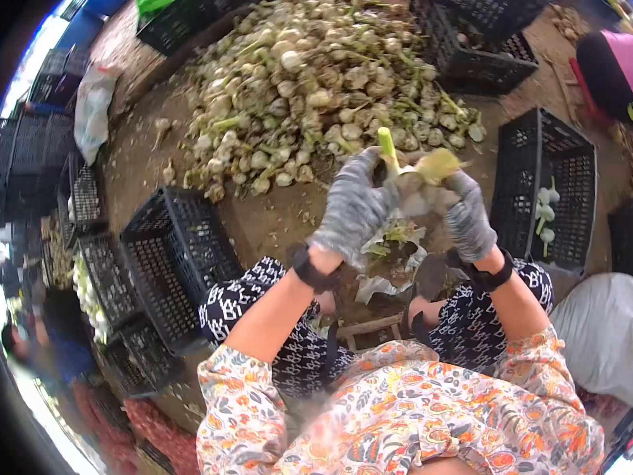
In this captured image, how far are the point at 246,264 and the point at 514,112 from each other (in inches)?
44.42

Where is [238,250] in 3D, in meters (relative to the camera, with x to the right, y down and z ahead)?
(-0.265, 0.043, 0.798)

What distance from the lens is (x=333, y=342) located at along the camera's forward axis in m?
0.48

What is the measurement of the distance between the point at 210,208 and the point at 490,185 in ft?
3.08

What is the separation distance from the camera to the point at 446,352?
40.2cm

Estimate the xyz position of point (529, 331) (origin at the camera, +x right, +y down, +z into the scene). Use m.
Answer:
(0.288, 0.132, 0.220)

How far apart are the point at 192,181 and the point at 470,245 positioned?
87.2 centimetres

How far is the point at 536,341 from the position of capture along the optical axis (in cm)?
21.0

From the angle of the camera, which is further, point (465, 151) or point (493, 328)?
point (465, 151)

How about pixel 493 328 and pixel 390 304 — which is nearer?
pixel 493 328

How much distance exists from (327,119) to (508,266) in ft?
1.83

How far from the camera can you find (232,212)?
797mm

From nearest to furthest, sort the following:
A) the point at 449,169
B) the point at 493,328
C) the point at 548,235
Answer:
the point at 449,169 < the point at 493,328 < the point at 548,235

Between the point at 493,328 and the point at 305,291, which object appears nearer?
the point at 305,291

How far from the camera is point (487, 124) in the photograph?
61.1 centimetres

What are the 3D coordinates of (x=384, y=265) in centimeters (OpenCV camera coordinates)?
(20.1, 8.3, 69.5)

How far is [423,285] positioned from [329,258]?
504 millimetres

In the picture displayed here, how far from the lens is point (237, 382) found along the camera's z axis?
237mm

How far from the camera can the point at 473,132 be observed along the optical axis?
596 millimetres

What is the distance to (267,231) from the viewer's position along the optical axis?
774mm

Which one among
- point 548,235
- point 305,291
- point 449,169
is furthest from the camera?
point 548,235

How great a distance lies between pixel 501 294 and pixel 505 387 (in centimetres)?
12.4

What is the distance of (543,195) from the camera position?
545mm
